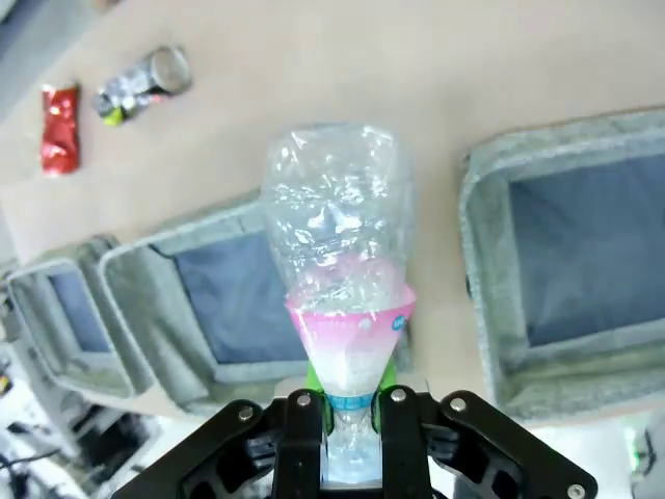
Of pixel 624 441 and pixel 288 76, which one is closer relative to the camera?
pixel 288 76

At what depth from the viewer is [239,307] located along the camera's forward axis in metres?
0.421

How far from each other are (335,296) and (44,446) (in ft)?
7.324

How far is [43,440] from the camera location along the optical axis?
1.391m

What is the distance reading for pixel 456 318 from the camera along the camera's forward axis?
0.349 metres

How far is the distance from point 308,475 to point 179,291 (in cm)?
40.1

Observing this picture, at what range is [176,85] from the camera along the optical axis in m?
0.323

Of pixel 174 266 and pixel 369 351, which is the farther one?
pixel 174 266

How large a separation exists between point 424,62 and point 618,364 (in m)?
0.324

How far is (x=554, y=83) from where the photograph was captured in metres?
0.245

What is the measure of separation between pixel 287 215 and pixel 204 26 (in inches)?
12.46

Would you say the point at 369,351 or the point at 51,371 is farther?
the point at 51,371

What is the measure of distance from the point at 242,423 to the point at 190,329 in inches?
15.06

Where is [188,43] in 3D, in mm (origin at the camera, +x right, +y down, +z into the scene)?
(-145, -221, 327)

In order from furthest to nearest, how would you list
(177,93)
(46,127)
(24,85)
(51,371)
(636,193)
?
(24,85)
(51,371)
(46,127)
(177,93)
(636,193)

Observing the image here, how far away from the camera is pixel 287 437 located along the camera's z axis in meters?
0.091

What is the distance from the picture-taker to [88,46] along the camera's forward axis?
363 mm

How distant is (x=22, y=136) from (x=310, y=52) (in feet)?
1.759

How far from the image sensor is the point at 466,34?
9.98 inches

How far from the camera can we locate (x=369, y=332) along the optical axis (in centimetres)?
10.6

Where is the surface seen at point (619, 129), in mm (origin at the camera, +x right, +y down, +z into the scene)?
(198, -89, 196)

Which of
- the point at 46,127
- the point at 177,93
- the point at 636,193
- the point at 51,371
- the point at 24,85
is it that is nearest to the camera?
the point at 636,193

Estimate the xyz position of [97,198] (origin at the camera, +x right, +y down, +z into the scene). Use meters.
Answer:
(-0.320, -0.084, 0.449)
